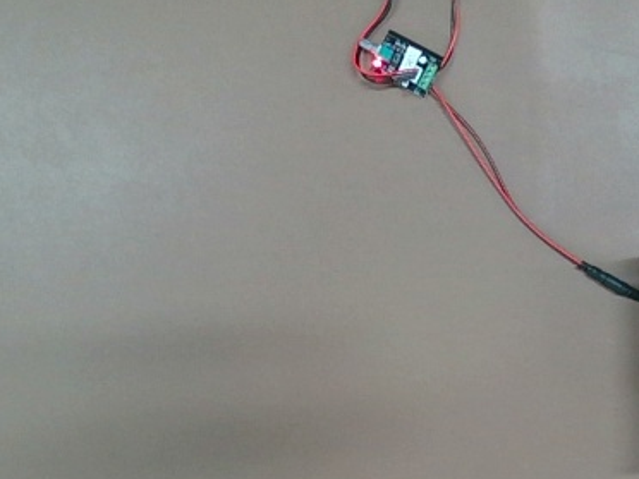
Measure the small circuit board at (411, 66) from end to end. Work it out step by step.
Physical size ≈ 5.2 cm
Endpoints: (376, 48), (434, 78)
Size in the image = √((434 - 376)² + (78 - 48)²) = 65 px
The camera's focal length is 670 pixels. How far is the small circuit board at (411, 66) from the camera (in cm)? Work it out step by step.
Distance from the camera = focal length × physical size / size in the image = 670 × 5.2 / 65 = 53.6 cm
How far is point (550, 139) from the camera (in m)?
0.543
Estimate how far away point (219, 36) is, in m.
0.539
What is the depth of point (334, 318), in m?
0.570
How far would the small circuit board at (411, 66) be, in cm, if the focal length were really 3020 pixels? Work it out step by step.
Distance from the camera = focal length × physical size / size in the image = 3020 × 5.2 / 65 = 241.6 cm
